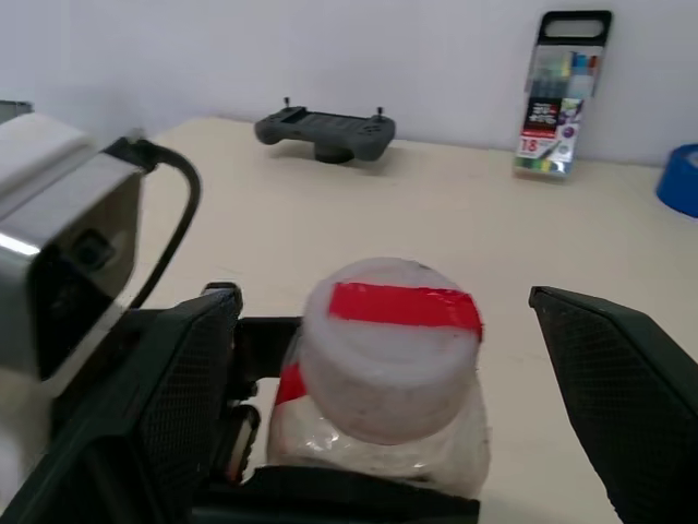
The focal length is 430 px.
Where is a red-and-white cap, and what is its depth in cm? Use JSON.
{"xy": [390, 341], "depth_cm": 8.8}
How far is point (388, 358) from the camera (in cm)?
8.5
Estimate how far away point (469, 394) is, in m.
0.098
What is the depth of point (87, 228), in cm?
9.2
